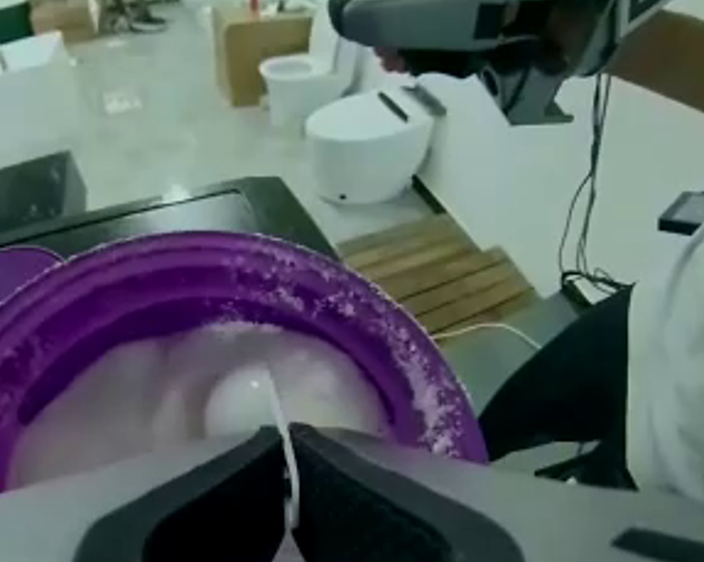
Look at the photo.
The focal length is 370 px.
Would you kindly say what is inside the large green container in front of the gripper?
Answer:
It's purple, holding white material
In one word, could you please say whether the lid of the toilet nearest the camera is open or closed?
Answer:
Closed
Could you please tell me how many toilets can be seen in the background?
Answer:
Two toilets
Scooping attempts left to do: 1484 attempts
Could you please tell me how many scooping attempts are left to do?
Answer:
1484 attempts
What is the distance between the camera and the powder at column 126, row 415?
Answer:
about 13.4 cm
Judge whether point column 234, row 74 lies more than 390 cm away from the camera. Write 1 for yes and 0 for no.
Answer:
0
